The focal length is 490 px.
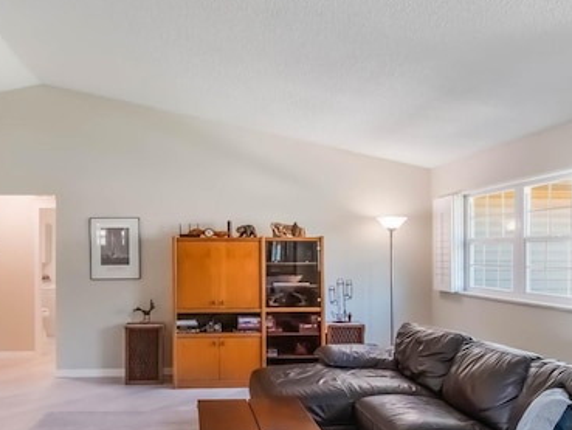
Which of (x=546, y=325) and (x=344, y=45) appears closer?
(x=344, y=45)

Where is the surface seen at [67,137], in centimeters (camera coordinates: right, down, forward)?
(-247, -87, 535)

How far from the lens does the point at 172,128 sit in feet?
18.1

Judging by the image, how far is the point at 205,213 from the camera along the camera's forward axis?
553cm

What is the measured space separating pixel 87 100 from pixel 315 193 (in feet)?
9.17

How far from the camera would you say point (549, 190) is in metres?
4.28

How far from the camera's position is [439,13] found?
2.71 metres

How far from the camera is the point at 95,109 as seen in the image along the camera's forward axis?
5.41m

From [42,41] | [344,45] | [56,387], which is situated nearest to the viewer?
[344,45]

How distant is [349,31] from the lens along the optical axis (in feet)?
10.0

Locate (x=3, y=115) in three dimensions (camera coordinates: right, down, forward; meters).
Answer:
(-3.17, -1.11, 5.24)

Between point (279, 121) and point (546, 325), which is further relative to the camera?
point (279, 121)

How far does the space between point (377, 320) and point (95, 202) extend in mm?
3499

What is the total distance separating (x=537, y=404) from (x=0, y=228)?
6155mm

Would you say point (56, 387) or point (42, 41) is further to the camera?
point (56, 387)

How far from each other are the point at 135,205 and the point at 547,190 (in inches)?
155

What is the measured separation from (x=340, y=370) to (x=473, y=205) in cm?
240

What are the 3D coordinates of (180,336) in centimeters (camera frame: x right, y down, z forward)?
(-109, 124, 492)

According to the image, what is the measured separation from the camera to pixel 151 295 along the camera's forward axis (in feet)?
17.7

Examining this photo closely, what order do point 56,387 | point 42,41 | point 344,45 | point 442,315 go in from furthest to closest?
1. point 442,315
2. point 56,387
3. point 42,41
4. point 344,45

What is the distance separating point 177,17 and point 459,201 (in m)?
3.47

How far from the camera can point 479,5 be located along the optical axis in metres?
2.59

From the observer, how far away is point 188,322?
16.5 ft
